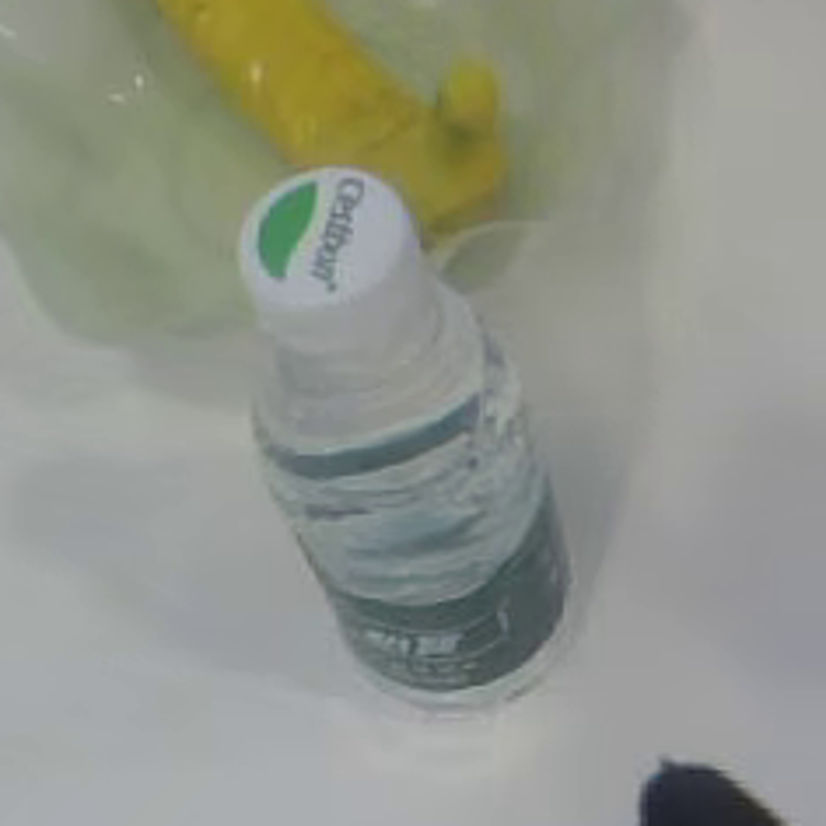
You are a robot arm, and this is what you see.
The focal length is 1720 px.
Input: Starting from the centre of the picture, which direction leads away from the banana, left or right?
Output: right
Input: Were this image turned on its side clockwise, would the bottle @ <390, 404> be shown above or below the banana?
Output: below
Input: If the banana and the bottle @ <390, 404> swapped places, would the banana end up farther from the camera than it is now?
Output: no
